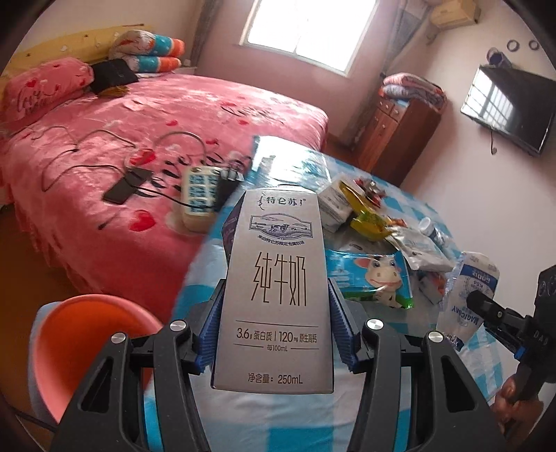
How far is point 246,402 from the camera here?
11.8 cm

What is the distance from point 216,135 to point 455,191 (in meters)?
1.261

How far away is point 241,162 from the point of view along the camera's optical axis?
529 millimetres

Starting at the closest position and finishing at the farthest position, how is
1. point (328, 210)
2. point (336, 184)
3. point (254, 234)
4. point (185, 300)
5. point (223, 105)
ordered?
point (254, 234) < point (185, 300) < point (328, 210) < point (336, 184) < point (223, 105)

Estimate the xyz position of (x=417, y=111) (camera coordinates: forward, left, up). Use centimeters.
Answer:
(115.5, -102.2, 87.1)

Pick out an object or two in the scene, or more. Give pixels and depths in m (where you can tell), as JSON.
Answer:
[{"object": "orange stool", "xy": [87, 333]}, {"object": "power strip", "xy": [197, 194], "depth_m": 0.372}, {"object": "pink bed", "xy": [104, 156], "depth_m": 0.406}, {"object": "cow-print wrapper", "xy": [375, 278], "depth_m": 0.199}]

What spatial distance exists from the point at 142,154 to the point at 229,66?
2.470m

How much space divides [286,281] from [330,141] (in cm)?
255.7

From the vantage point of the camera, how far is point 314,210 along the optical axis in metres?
0.142

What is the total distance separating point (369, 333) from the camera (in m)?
0.070

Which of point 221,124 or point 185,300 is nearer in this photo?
point 185,300

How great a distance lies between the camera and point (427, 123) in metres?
1.188

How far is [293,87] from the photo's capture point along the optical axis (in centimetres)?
215.1

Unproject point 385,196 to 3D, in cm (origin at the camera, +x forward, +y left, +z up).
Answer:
(42.5, -23.3, 7.2)

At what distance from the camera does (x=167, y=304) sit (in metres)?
0.278

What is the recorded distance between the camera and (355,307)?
9.0 cm

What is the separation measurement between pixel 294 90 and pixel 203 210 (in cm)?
247.2

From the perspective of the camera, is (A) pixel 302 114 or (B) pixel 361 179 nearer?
(B) pixel 361 179
